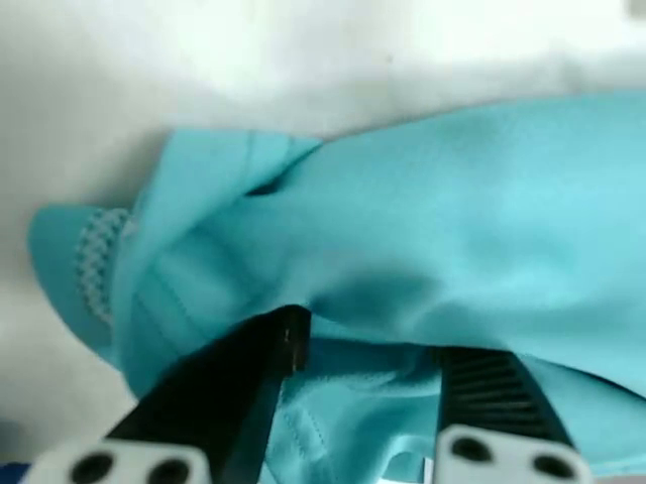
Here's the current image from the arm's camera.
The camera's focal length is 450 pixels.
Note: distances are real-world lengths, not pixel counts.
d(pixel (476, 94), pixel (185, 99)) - 0.051 meters
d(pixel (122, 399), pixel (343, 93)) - 0.104 meters
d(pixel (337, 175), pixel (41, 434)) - 0.118 meters
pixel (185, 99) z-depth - 0.076 meters
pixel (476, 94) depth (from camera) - 0.082 meters
